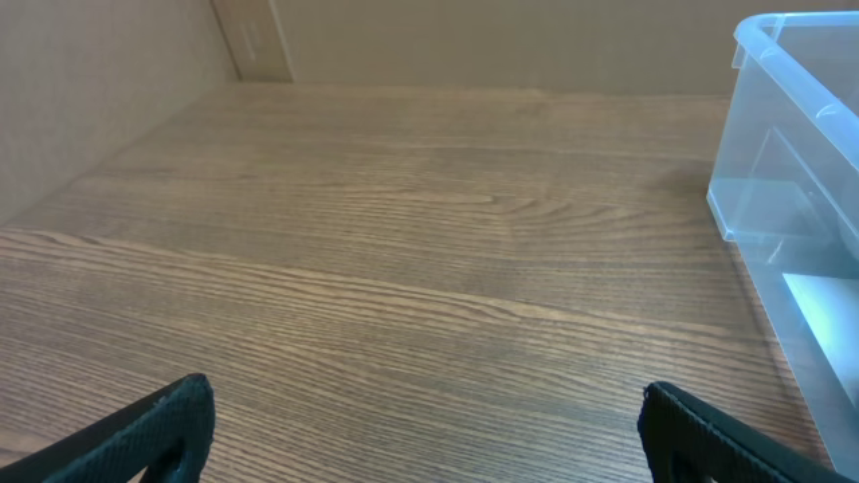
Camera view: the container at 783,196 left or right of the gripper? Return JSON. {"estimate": "right"}
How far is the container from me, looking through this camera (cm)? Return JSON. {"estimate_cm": 25.0}
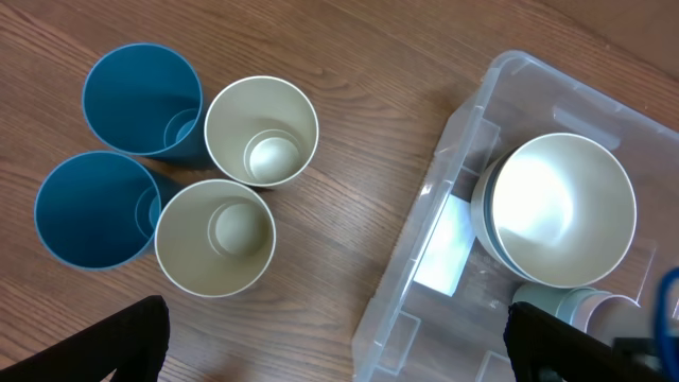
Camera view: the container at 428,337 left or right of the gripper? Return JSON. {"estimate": "right"}
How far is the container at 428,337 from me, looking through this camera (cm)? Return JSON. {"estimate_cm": 44.2}
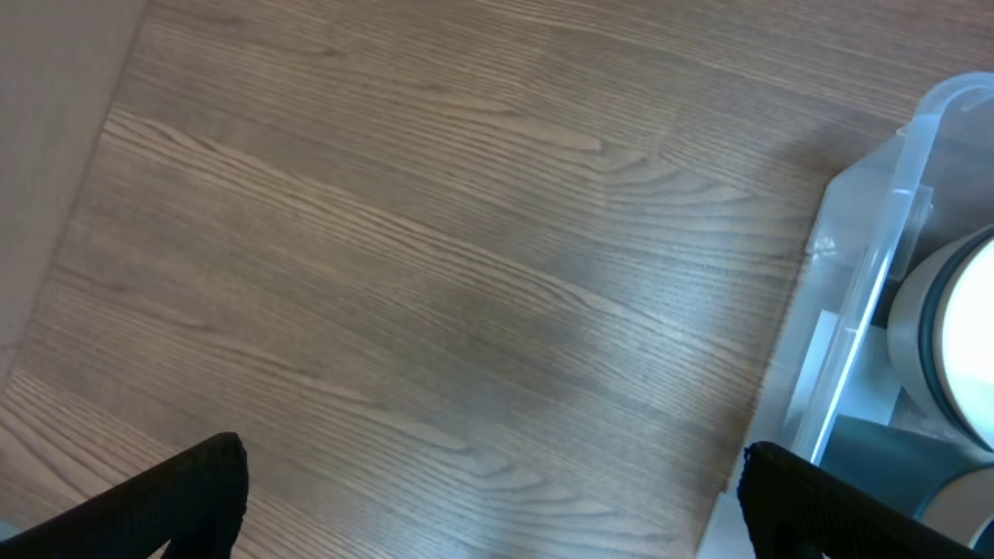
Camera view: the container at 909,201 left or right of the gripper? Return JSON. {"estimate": "right"}
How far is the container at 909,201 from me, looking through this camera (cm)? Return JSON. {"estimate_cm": 27.1}
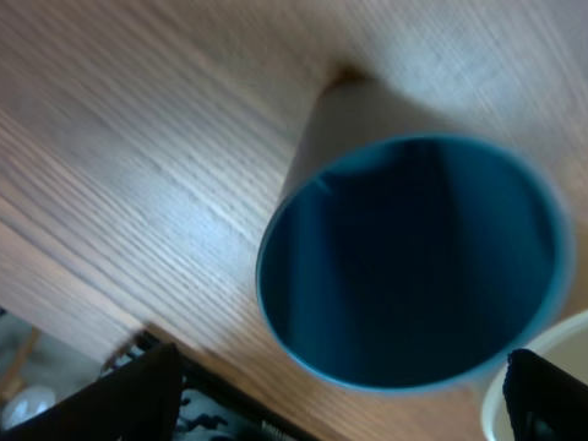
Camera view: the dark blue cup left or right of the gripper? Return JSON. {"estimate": "right"}
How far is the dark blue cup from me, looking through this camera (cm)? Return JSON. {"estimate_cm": 18.1}
